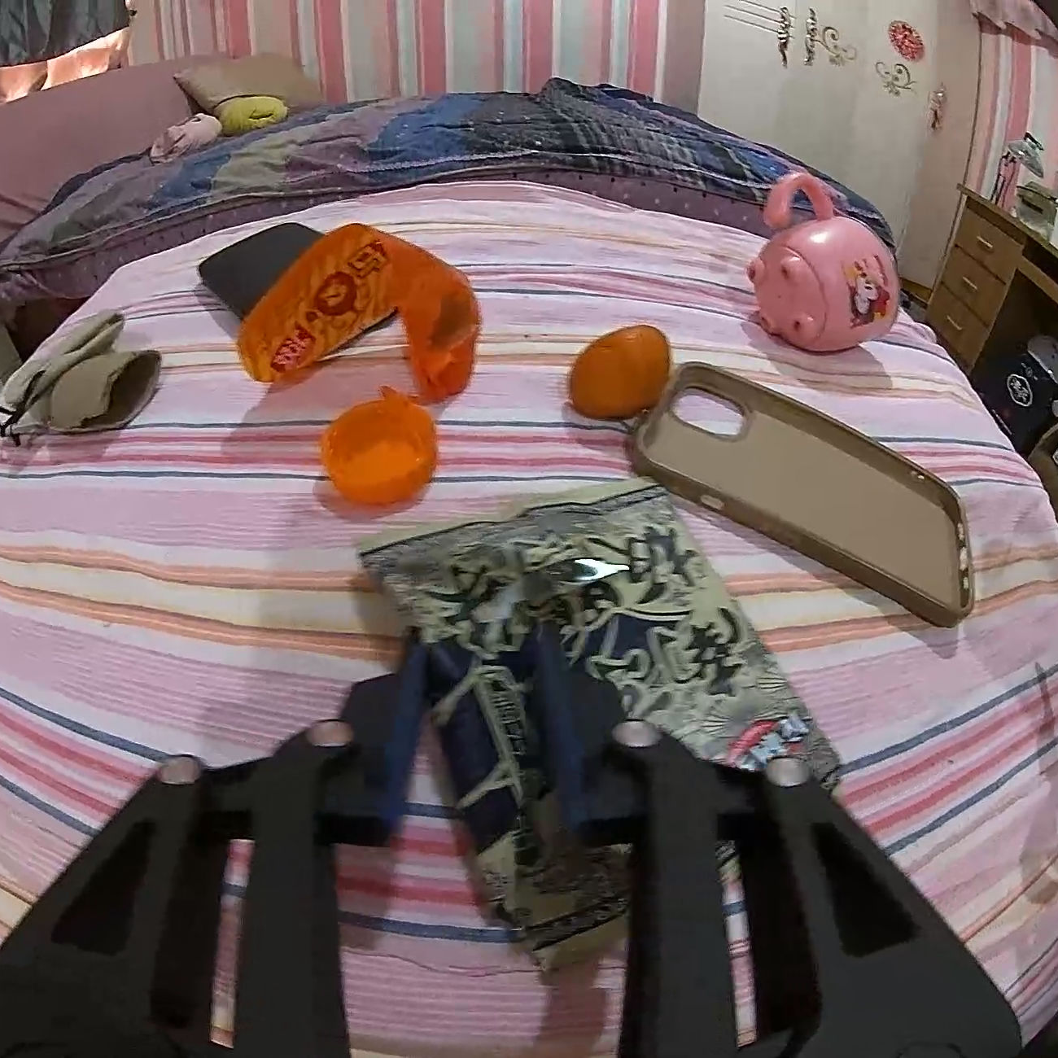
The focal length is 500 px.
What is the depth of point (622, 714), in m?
0.084
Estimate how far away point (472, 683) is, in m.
0.108
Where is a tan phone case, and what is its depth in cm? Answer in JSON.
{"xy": [806, 488], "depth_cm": 15.9}
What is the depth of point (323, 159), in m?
0.657
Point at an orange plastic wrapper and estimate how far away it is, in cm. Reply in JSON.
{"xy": [350, 307], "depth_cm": 18.9}
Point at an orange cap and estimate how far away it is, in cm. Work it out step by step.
Pixel: (378, 448)
Edge pixels: (331, 485), (433, 421)
Apparent size = √((433 - 331)² + (485 - 421)²) = 120 px
True size ≈ 4.0 cm
Distance from the camera = focal length × true size / apparent size = 500 × 4.0 / 120 = 16.7 cm
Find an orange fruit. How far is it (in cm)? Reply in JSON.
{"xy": [619, 369], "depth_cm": 16.8}
